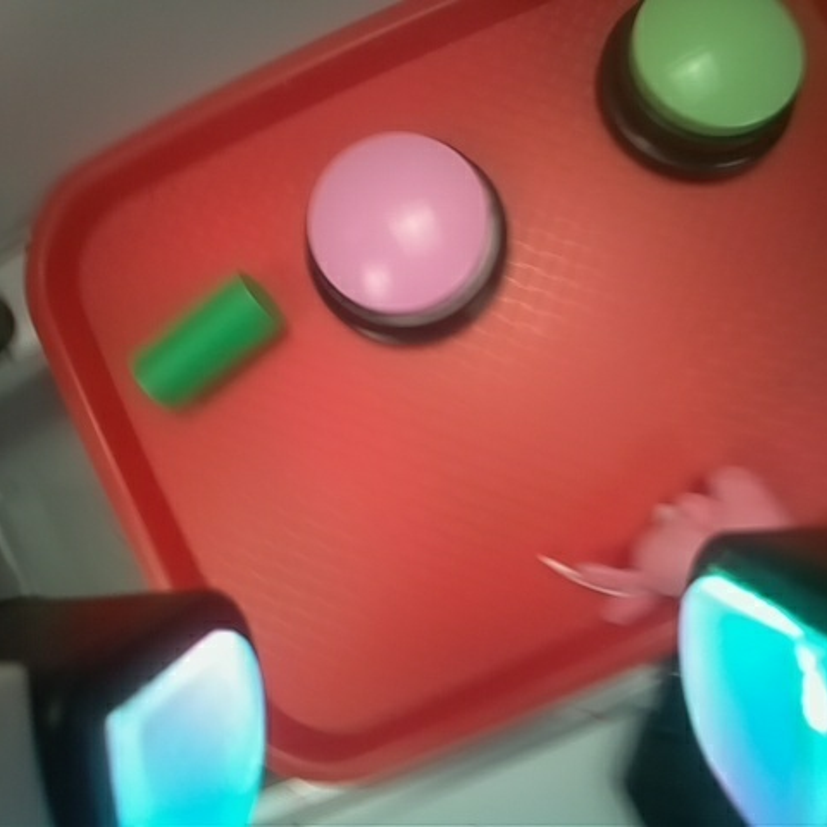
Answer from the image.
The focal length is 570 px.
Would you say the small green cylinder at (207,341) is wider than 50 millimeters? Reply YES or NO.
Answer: NO
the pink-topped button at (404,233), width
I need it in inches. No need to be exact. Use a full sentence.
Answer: The width across the pink-topped button at (404,233) works out to 3 inches.
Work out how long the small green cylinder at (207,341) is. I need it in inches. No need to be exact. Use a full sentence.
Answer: Physically, the small green cylinder at (207,341) is about 3 inches in length.
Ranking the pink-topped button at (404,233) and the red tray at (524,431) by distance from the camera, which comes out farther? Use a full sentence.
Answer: Checking the pink-topped button at (404,233) against the red tray at (524,431), the farther from the camera turns out to be the red tray.
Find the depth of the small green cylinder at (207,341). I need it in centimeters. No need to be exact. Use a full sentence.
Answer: The distance from the camera to the small green cylinder at (207,341) is 24 centimeters.
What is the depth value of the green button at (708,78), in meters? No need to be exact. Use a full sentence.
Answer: The estimated depth of the green button at (708,78) from the camera is 0.21 meters.
